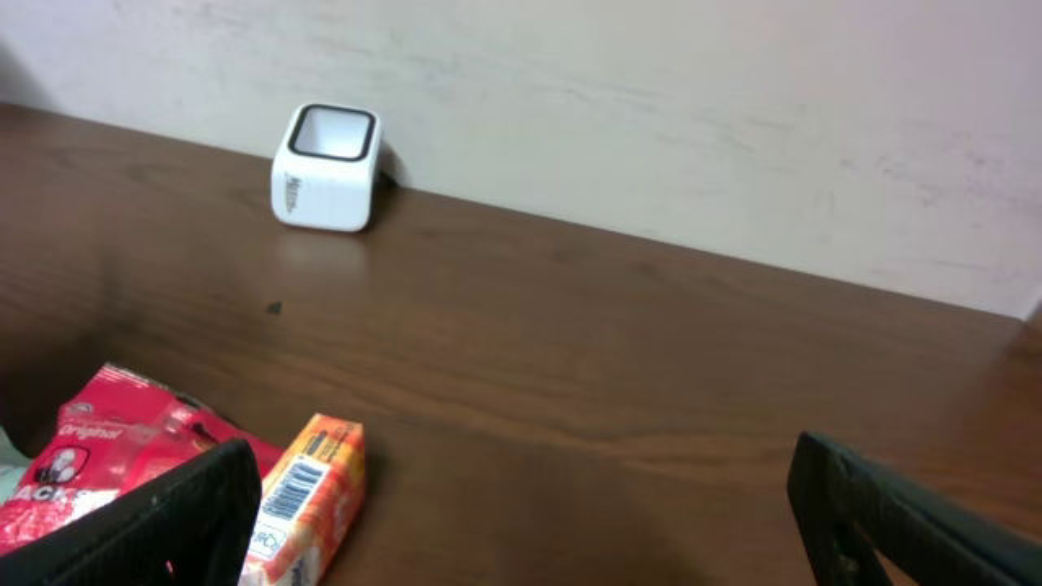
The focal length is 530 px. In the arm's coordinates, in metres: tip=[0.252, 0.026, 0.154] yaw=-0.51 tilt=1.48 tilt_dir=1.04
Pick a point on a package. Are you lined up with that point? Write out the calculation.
Package: pixel (313, 497)
Going straight down, the gripper lands: below the picture
Offset right in the picture ≈ -0.065 m
Offset up in the picture ≈ 0.076 m
Picture right, in the arm's axes = (cos(yaw), sin(yaw)) = (cos(-0.51), sin(-0.51)) = (0.873, -0.488)
Picture up, in the arm's axes = (-sin(yaw), cos(yaw)) = (0.488, 0.873)
Move = offset right · picture right + offset up · picture up = -0.065 · (0.873, -0.488) + 0.076 · (0.488, 0.873) = (-0.020, 0.098) m
Goal = tip + move = (0.252, 0.026) + (-0.020, 0.098) = (0.232, 0.124) m
Length of the move = √((-0.020)² + 0.098²) = 0.100 m
Lined up (within 0.02 m)? 0.100 ≥ 0.02, so no
